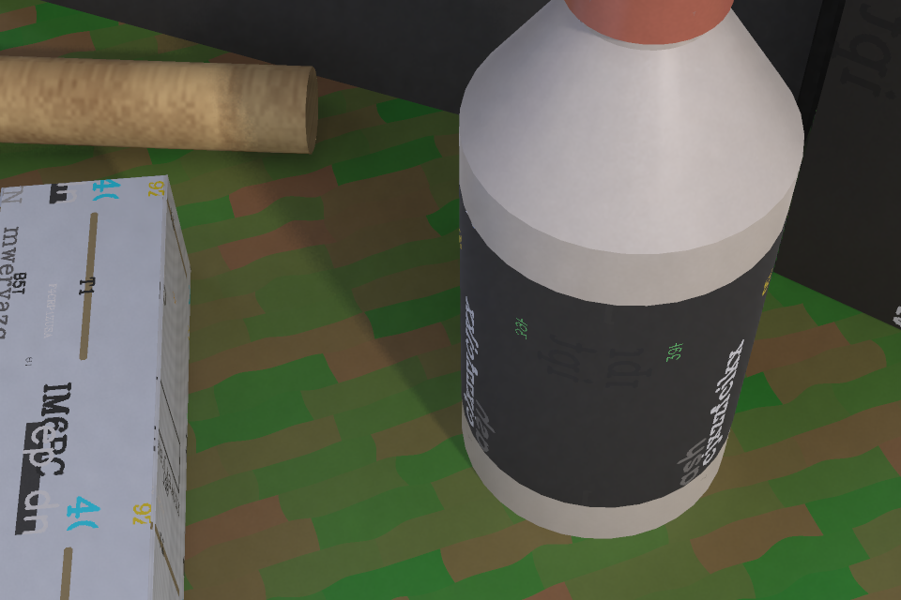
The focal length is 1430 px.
Measured from the camera, the spot at column 483, row 398 is 0.317m away.
The spot at column 0, row 87 is at a depth of 0.398m.
The depth of the spot at column 692, row 48 is 0.243m.
In the real scene, the spot at column 436, row 472 and the spot at column 0, row 87 are separated by 0.167m, point to point.
The spot at column 483, row 398 and the spot at column 288, row 438 are 0.062m apart.
Judging by eye, the spot at column 129, row 558 is 0.292m from the camera.
The depth at the spot at column 288, row 438 is 0.355m.
